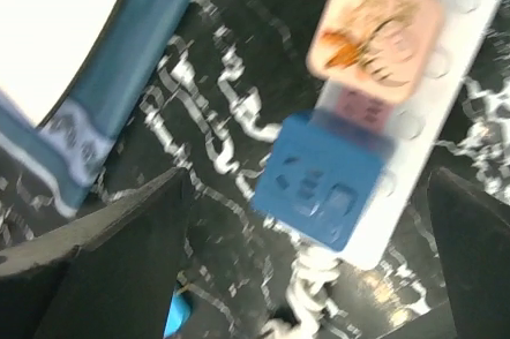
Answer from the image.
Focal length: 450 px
Input: If you stuck a marker halfway between the blue plug seen at x=320, y=181 and the strip seen at x=463, y=37, which side of the marker would the blue plug seen at x=320, y=181 be on, left or right?
Output: left
Input: Would a rightward swipe starting at the strip seen at x=463, y=37, as seen by the camera, head toward the peach plug seen at x=374, y=39?
Output: no
Input: If you pan a magnifier upward starting at the photo's bottom edge, which of the strip seen at x=463, y=37 or the blue plug seen at x=320, y=181 does it pass over first?
Output: the blue plug
